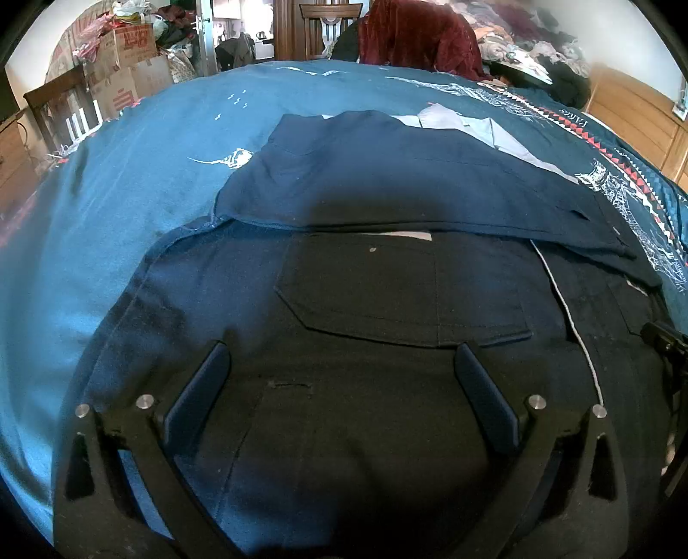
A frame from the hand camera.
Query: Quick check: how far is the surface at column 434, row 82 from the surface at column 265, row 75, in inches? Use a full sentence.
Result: The distance of the surface at column 434, row 82 from the surface at column 265, row 75 is about 19.1 in.
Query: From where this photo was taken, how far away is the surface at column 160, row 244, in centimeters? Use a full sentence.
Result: The range from the camera to the surface at column 160, row 244 is 12.7 cm.
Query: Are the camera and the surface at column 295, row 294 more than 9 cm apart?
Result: Yes.
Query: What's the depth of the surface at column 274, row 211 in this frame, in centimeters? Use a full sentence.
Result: From the lens, the surface at column 274, row 211 is about 14.1 cm away.
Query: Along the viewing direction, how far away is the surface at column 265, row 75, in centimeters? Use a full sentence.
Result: The depth of the surface at column 265, row 75 is 46.7 cm.
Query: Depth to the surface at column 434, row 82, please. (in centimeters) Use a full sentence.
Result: Along the camera's viewing axis, the surface at column 434, row 82 is 59.4 cm out.
